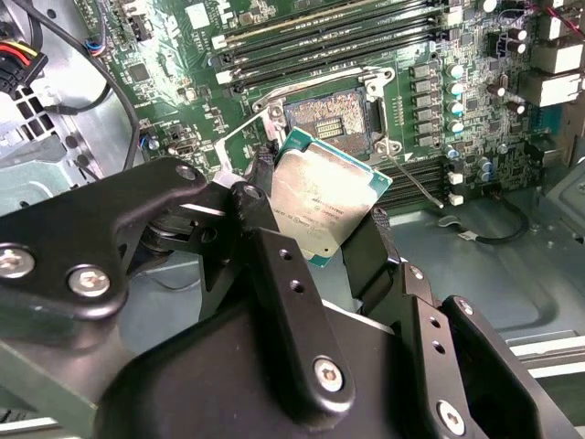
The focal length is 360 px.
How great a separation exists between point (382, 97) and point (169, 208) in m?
0.20

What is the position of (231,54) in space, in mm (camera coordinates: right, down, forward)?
(-39, -108, 238)

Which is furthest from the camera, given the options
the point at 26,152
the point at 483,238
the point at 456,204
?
the point at 456,204

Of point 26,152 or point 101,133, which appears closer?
point 26,152

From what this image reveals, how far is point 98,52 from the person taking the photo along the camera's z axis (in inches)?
8.97

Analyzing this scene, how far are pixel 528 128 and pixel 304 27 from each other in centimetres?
18.5

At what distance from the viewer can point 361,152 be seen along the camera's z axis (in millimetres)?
281

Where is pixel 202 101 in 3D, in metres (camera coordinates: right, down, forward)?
(-0.065, -0.085, 0.263)

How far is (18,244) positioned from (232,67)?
210 mm

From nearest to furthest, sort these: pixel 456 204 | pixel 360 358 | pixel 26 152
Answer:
pixel 360 358
pixel 26 152
pixel 456 204

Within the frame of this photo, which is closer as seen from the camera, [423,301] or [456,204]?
[423,301]

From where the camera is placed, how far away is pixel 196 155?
0.940 feet

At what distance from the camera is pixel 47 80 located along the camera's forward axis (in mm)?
265

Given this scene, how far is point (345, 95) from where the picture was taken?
0.847 ft

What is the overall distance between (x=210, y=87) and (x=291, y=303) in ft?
0.73

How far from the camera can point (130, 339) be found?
0.27m

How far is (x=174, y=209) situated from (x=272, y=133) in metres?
0.17

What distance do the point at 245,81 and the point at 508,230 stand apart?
0.725 ft

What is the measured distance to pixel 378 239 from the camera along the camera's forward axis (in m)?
0.13

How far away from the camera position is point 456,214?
0.983 feet

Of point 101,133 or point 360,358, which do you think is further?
point 101,133

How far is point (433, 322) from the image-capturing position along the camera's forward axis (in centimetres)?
9.4

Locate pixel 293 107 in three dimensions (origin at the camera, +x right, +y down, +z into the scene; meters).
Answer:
(0.002, -0.080, 0.262)
